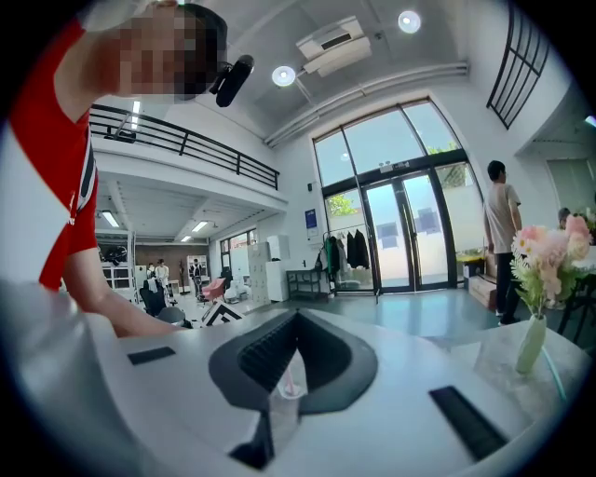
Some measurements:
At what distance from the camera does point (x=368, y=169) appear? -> I'd say 293.1 centimeters.
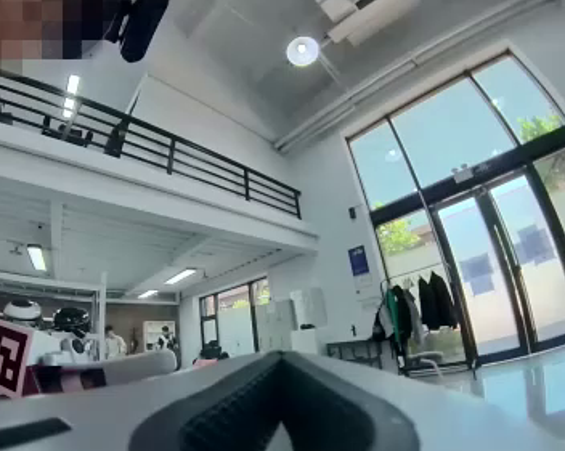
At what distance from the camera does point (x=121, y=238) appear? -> I'd say 331.7 centimeters.
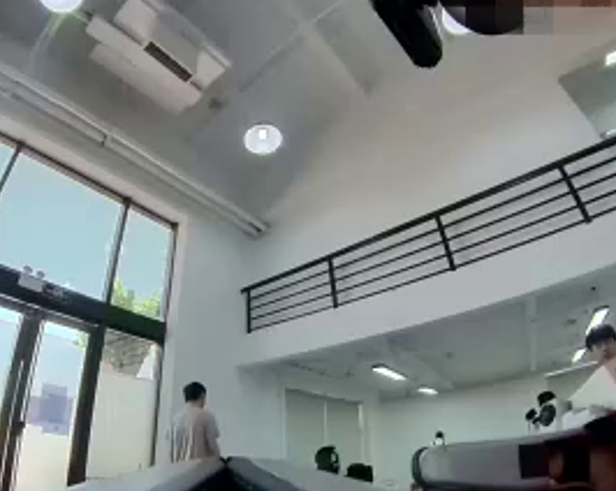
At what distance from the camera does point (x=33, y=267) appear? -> I'd say 314.5 centimeters.
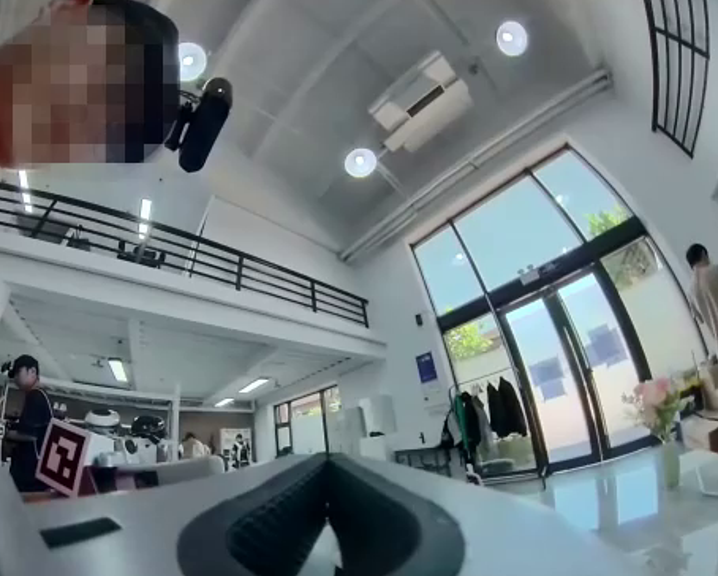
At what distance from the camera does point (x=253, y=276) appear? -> I'd say 356.1 centimeters.
